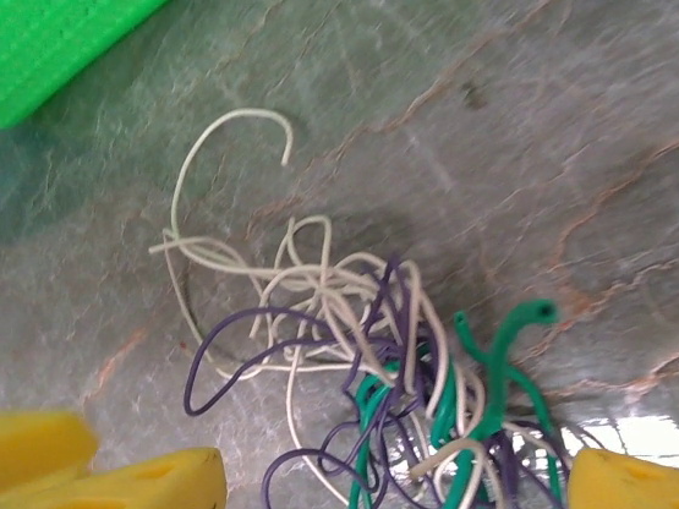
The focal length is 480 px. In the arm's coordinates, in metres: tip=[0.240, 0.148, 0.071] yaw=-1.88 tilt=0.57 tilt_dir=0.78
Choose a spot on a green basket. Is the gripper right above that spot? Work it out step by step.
Green basket: at (49, 37)
Where the gripper would land: (458, 408)
Offset right in the picture ≈ -0.139 m
Offset up in the picture ≈ 0.104 m
Picture right, in the arm's axes = (cos(yaw), sin(yaw)) = (cos(-1.88), sin(-1.88)) = (-0.304, -0.953)
Picture up, in the arm's axes = (-sin(yaw), cos(yaw)) = (0.953, -0.304)
Move = offset right × picture right + offset up × picture up = -0.139 × (-0.304, -0.953) + 0.104 × (0.953, -0.304) = (0.141, 0.101) m
Goal = tip + move = (0.240, 0.148) + (0.141, 0.101) = (0.381, 0.249) m
Length of the move = √(0.141² + 0.101²) = 0.173 m
Lined up (within 0.02 m)? 0.173 ≥ 0.02, so no
